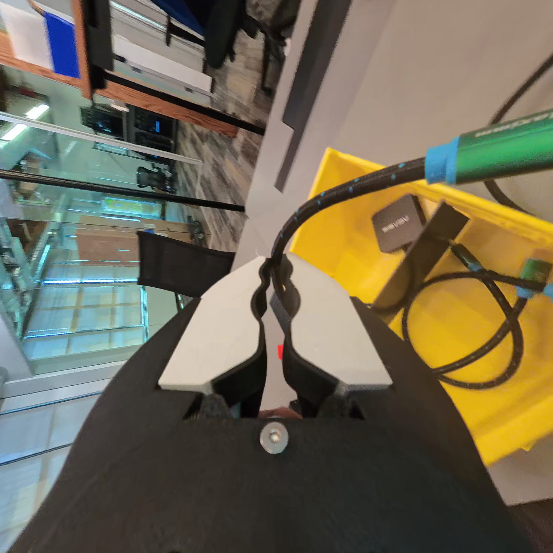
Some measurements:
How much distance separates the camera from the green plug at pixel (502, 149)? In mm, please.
Roughly 59mm

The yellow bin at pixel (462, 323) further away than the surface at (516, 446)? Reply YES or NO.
YES

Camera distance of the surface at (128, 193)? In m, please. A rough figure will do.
Roughly 1.54m

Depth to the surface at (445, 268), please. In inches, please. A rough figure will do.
Roughly 10in

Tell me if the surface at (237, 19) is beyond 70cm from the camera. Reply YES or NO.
YES

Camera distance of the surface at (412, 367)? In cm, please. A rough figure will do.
Roughly 7cm

